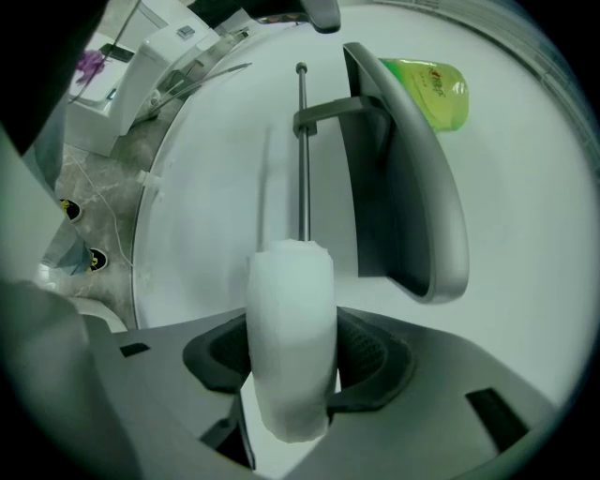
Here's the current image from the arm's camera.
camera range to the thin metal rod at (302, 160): 0.10 m.
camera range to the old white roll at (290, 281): 0.07 m.
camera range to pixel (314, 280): 0.08 m.
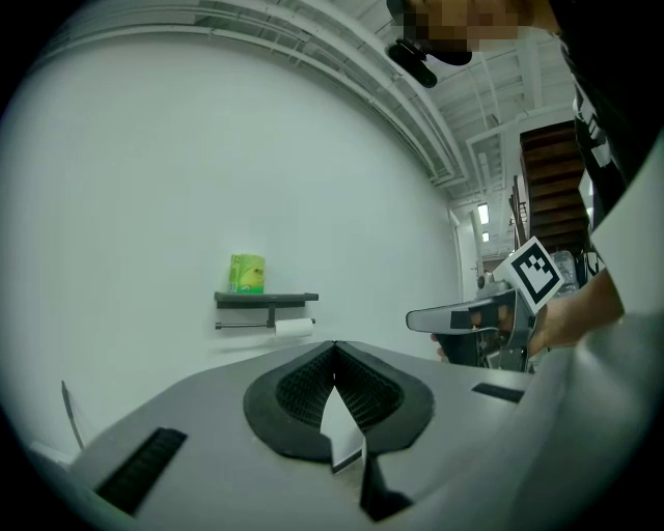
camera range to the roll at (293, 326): 0.42 m.
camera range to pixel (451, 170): 1.68 m.
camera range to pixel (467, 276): 2.60 m.
